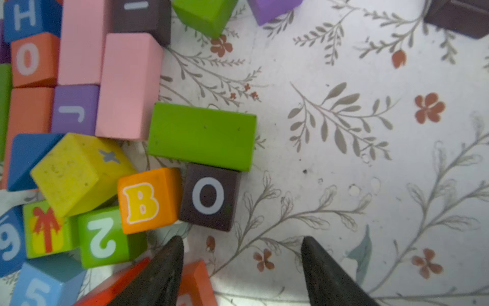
Prompt: the pink bar at x=87, y=20 relative to the jaws, all three axes please
Give it in millimetres.
Response: left 99 millimeters, up 108 millimeters, forward 67 millimeters

Prompt: how far away is the green block at x=204, y=136 from the camera in this shot
Give it in millimetres.
Response: 95 millimeters

Prompt: If I want the fingers aimed exactly at the green block at x=204, y=136, how do I shift them without going forward? Give it in millimetres.
Response: left 22 millimeters, up 52 millimeters

